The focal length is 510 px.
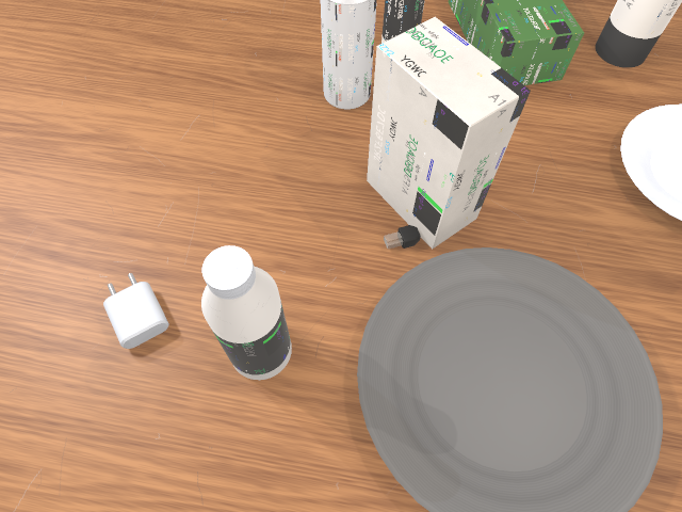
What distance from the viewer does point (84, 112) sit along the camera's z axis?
1.856 ft

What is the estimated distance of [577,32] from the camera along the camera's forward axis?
53.6 centimetres

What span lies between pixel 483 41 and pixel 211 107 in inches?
12.54

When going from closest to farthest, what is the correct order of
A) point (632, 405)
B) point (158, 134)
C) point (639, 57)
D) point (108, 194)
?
point (632, 405), point (108, 194), point (158, 134), point (639, 57)

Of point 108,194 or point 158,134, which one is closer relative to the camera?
point 108,194

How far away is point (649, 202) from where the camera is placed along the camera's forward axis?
0.507 meters

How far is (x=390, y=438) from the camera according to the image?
381 millimetres

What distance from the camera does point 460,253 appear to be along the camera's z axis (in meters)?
0.456

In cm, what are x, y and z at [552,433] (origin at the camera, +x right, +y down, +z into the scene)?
(16.4, 13.8, 39.4)

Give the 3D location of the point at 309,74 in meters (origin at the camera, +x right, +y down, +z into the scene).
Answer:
(-0.037, -0.213, 0.597)

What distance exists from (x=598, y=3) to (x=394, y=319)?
0.533 m

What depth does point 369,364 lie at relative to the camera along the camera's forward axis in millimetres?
407

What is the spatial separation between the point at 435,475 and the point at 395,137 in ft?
0.873

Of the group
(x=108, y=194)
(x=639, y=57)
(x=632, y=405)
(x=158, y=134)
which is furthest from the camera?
(x=639, y=57)

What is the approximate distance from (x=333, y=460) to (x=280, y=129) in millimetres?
342

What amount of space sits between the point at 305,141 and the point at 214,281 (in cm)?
28.6

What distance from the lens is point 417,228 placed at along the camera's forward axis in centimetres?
47.7

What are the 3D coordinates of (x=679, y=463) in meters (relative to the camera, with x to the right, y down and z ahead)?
(0.258, 0.158, 0.387)

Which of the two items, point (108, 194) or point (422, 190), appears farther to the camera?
point (108, 194)

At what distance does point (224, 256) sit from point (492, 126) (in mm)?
207

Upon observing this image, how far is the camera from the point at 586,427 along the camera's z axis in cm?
39.6

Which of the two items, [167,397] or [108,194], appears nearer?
[167,397]

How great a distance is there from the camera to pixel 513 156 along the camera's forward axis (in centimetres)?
53.6
